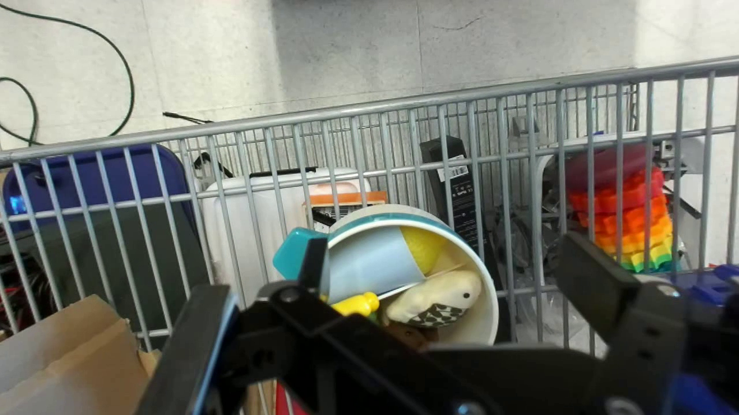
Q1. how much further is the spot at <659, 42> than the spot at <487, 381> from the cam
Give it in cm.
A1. 87.3 centimetres

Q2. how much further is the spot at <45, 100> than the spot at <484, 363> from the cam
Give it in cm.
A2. 91.3 centimetres

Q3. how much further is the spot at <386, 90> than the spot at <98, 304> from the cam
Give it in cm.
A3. 67.4 centimetres

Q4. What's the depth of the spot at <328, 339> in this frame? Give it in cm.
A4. 9.2 centimetres

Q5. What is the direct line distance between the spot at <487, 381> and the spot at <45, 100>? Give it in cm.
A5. 124.5 centimetres

